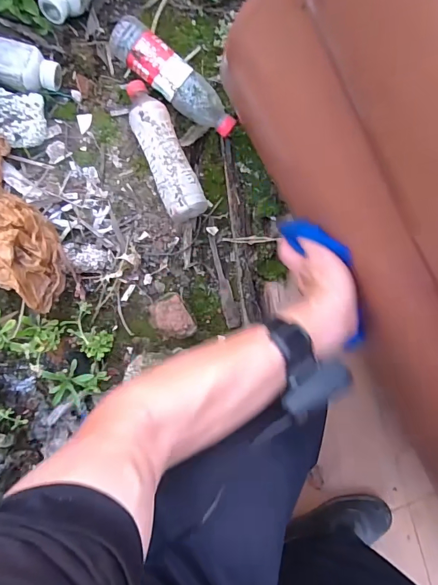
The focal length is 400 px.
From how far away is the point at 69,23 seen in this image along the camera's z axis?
25.75 inches

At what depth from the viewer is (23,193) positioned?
0.60 metres

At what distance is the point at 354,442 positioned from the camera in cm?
75.4

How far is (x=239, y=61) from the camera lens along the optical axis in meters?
0.48

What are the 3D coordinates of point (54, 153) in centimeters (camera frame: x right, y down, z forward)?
(-26.2, -22.1, 63.5)

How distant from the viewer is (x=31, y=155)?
0.62 m

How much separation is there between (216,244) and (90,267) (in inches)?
8.50

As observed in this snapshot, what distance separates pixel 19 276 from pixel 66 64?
0.36 metres

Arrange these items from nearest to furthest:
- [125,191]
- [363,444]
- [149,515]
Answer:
[149,515] < [125,191] < [363,444]

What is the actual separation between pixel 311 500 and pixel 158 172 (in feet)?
2.12

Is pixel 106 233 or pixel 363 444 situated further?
pixel 363 444

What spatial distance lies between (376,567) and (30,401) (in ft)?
1.92

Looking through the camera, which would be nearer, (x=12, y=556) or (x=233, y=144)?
(x=12, y=556)

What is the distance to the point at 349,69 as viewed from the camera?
12.05 inches

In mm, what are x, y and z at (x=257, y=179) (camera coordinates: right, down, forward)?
(69, -201, 713)

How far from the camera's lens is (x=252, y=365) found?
358 mm

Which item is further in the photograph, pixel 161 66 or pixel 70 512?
pixel 161 66

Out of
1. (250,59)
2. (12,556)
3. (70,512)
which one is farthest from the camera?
(250,59)

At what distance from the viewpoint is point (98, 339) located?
2.084 ft

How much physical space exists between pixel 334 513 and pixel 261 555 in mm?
415

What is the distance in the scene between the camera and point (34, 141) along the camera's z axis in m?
0.61

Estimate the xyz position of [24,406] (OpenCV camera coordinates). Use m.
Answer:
(-0.299, 0.175, 0.616)

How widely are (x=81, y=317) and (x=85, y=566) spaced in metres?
0.50
